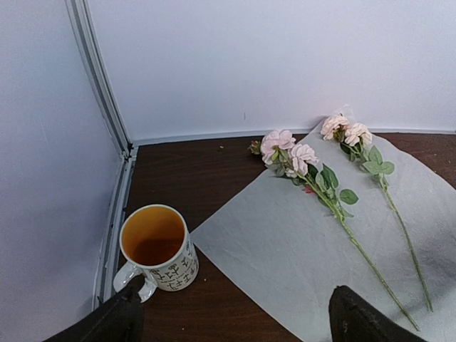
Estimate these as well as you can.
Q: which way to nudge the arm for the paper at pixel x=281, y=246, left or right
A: right
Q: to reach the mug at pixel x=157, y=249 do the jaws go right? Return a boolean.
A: false
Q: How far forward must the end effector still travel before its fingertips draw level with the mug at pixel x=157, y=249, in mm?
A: 215 millimeters
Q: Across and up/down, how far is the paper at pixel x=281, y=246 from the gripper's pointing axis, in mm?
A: right: 76 millimeters and down: 177 millimeters
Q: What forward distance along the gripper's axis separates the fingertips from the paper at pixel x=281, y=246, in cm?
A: 24.4 centimeters
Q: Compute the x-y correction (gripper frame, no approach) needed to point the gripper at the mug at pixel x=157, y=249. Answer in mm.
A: left: 124 millimeters and down: 162 millimeters
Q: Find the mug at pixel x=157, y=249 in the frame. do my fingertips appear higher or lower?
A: lower
